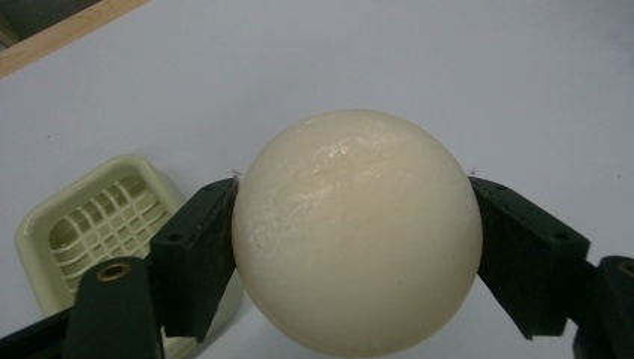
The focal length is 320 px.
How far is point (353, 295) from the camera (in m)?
0.070
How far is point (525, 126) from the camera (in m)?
0.234
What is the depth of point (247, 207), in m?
0.081
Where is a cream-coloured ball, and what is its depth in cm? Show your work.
Pixel: (358, 228)
Endpoints: (234, 234), (480, 234)
Apparent span = 480 − 234 = 246 px
True span ≈ 6.1 cm
Distance = focal length × true span ÷ apparent span = 320 × 6.1 ÷ 246 = 7.9 cm
